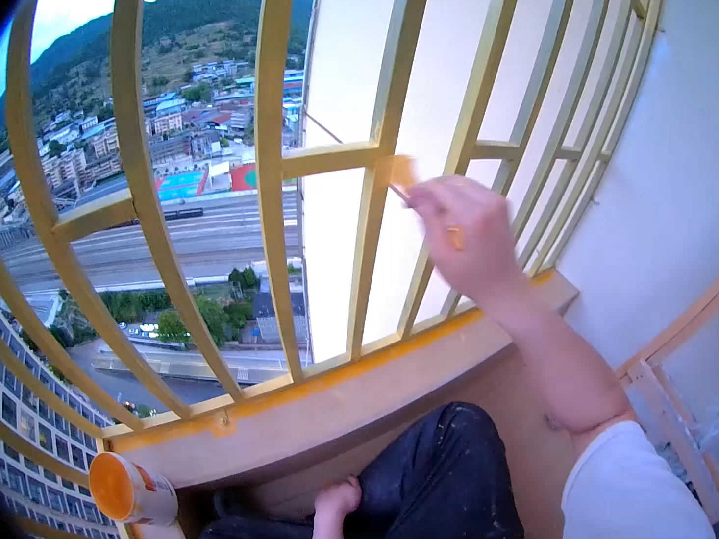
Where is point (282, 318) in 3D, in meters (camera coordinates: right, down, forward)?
(-0.106, 0.067, 0.403)

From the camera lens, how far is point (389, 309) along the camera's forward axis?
37.91 inches

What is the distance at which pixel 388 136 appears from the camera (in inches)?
11.22

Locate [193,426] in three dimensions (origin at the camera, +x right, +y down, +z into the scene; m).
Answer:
(-0.327, 0.294, 0.457)

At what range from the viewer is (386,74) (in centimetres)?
24.5

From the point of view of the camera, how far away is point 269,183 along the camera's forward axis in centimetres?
26.4

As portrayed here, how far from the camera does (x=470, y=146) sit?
34.1 centimetres

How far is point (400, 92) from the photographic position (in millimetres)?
255

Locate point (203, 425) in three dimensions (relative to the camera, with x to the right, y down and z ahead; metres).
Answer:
(-0.306, 0.289, 0.461)

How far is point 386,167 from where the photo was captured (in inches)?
12.23

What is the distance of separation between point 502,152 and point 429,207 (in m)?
0.253

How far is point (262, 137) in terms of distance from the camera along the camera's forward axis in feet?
0.759

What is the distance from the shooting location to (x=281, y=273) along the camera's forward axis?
34.2 cm

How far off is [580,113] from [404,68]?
454 millimetres
